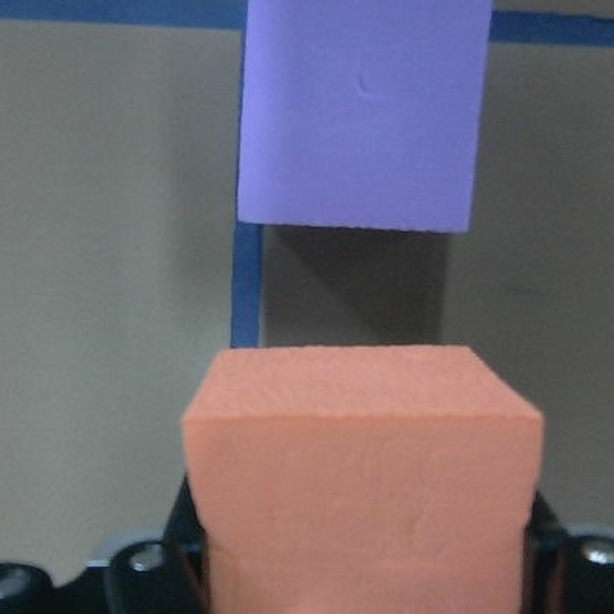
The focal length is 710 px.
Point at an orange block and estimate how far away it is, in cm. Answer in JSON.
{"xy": [366, 475], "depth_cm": 12.2}
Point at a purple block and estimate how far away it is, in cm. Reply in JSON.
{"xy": [362, 92], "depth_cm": 15.9}
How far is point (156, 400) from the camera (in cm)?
24.1
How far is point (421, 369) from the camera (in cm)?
14.5
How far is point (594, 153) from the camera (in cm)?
22.5
